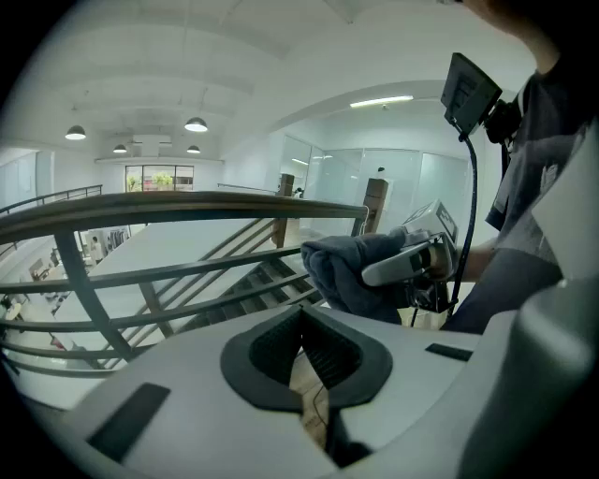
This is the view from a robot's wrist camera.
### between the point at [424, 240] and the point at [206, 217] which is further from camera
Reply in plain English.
That's the point at [206, 217].

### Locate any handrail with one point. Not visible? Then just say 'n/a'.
[188, 209]

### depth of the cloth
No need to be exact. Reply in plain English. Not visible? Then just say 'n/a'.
It's roughly 14 cm from the lens.

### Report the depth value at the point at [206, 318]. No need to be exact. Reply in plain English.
Roughly 151 cm from the viewpoint.

